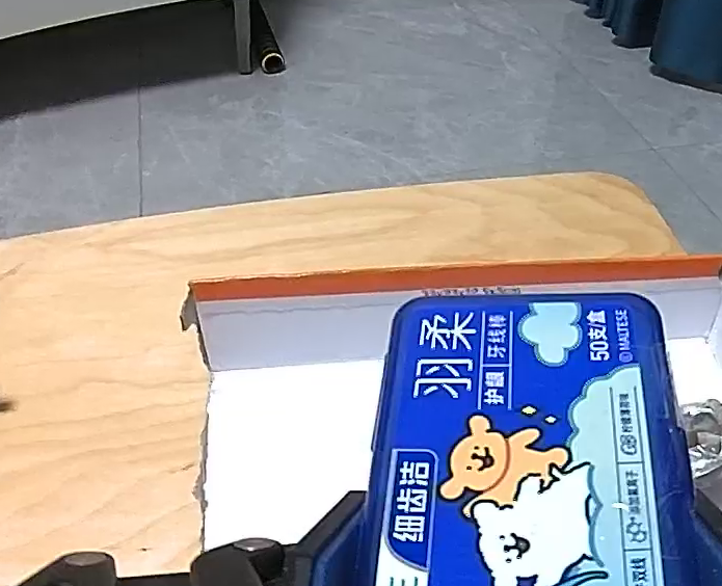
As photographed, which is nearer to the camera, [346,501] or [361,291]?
[346,501]

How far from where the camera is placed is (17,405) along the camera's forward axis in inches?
12.22

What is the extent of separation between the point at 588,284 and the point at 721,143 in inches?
40.36

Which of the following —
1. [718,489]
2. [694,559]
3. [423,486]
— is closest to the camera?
[694,559]

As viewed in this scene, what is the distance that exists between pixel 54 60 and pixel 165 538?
135.2 cm

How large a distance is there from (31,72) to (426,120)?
2.546ft

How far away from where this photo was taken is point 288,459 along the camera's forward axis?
0.282m

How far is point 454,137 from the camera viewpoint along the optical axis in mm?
1152

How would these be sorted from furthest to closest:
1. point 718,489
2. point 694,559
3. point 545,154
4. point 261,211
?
1. point 545,154
2. point 261,211
3. point 718,489
4. point 694,559

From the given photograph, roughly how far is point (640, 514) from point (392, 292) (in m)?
0.187

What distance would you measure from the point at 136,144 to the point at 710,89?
100.6 centimetres

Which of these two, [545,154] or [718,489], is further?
[545,154]

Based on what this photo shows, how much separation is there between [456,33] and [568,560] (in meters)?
1.435

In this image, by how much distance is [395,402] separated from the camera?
14.3 cm

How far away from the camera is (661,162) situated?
1109mm

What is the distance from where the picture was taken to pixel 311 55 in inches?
53.51

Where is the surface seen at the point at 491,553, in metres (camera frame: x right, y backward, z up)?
(0.020, -0.116, -0.041)

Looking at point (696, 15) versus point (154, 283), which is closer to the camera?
point (154, 283)

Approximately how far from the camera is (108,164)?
111.6 cm

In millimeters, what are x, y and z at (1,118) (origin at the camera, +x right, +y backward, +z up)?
(-645, -1242, 304)

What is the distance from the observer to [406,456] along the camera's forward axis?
0.133m

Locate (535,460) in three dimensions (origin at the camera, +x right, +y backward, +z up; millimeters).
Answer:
(29, -126, -28)

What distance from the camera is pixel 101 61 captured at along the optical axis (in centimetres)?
136.3
